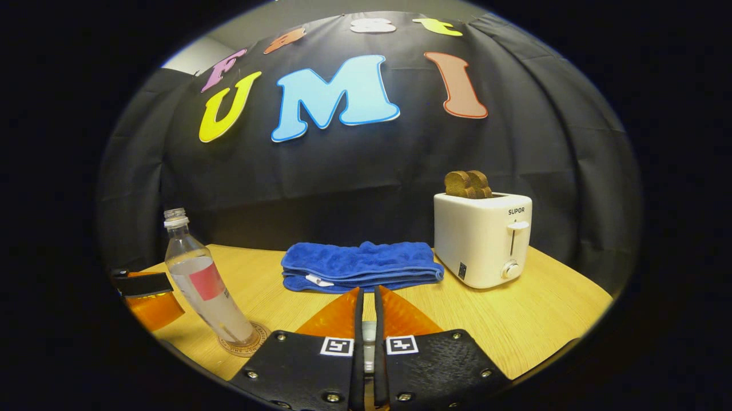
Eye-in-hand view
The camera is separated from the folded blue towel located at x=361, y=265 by 34 cm.
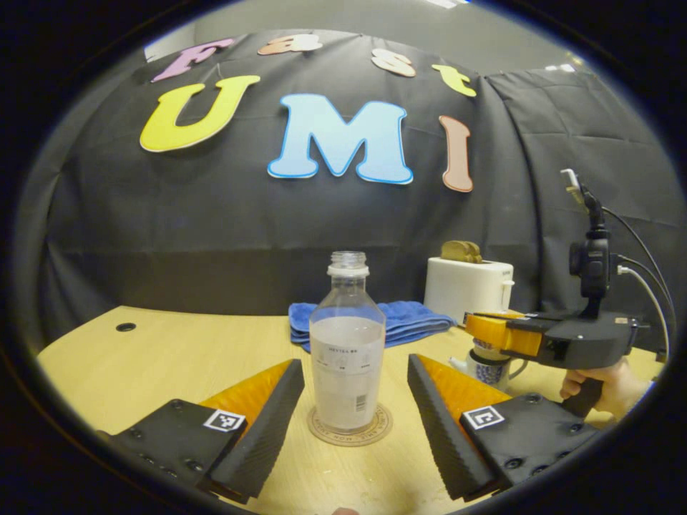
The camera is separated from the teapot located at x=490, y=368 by 17 cm.
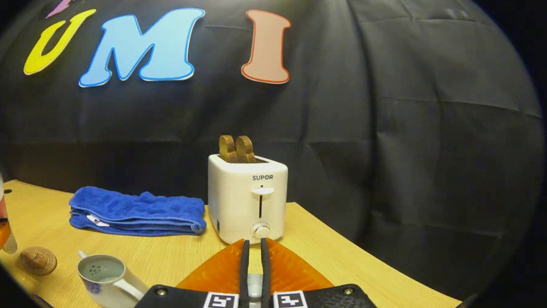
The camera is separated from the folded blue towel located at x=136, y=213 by 31 cm.
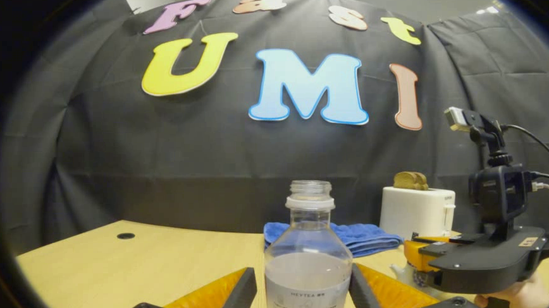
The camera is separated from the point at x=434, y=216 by 33 cm.
